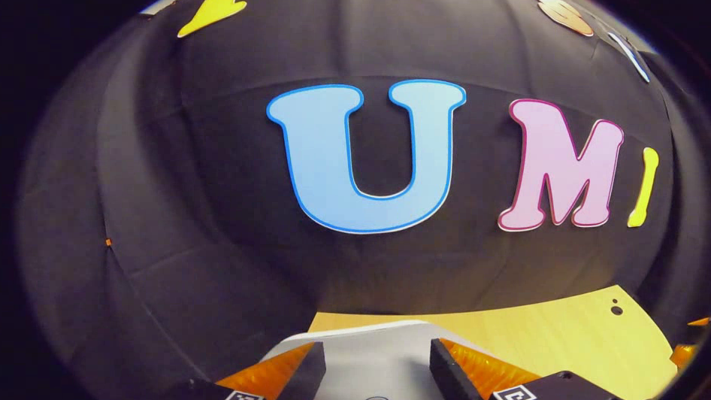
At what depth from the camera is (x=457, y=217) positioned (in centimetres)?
43.2

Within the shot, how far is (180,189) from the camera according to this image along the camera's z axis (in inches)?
17.97

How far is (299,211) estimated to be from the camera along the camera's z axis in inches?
18.31

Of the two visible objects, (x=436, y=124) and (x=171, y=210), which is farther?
(x=171, y=210)

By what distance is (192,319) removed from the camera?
0.495 m

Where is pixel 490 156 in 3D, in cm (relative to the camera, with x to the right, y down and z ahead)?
(23.6, -9.7, 37.6)

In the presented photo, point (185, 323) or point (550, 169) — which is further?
point (185, 323)

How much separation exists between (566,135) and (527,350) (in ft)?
1.946

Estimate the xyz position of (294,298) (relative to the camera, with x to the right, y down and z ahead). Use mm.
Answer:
(-175, 302, 596)

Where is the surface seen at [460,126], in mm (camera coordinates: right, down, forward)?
(173, -147, 365)

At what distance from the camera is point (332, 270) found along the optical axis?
527mm

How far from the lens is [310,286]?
1.849 feet

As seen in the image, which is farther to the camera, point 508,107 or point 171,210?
point 171,210

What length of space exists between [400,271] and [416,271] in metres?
0.036

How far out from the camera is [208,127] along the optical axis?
40.2 centimetres

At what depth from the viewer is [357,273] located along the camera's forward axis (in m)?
0.523

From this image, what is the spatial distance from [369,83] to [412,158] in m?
0.161

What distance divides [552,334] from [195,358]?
1090mm

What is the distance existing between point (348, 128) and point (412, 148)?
0.113 meters

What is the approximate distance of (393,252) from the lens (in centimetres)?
48.5

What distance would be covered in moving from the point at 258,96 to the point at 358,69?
17.9 cm
